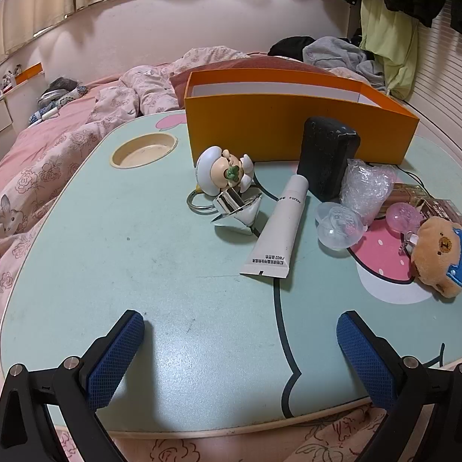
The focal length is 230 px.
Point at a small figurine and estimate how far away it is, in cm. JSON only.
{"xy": [218, 171], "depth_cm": 14.9}
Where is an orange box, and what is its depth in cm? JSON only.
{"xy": [252, 112], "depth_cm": 16.5}
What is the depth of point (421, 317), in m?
0.110
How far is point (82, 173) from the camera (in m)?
0.201
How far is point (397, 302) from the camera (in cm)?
11.8
